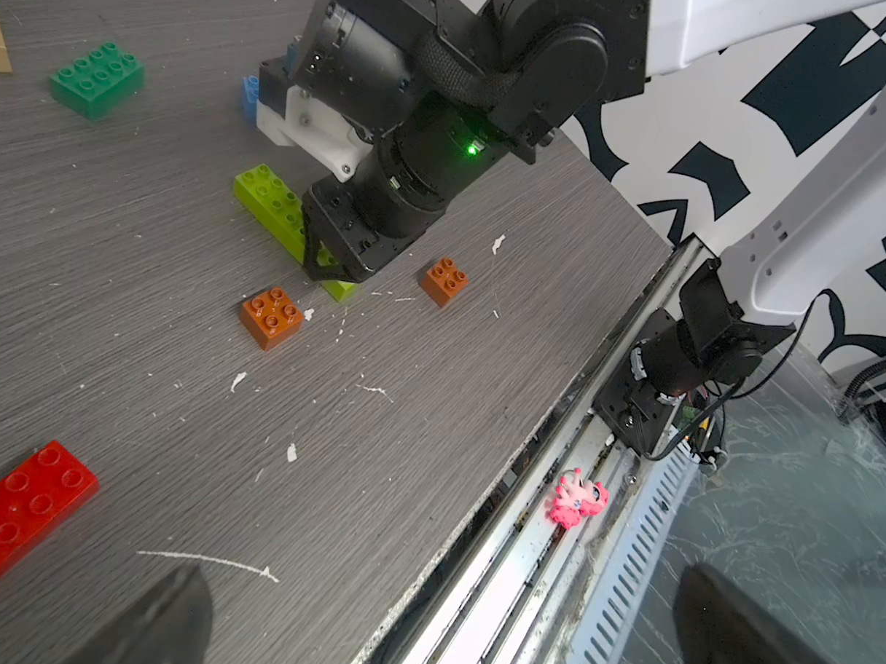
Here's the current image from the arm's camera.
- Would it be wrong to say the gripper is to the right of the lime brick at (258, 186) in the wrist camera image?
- No.
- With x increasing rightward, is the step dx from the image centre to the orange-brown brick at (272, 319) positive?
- No.
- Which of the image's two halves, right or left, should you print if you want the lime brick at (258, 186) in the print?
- Left.
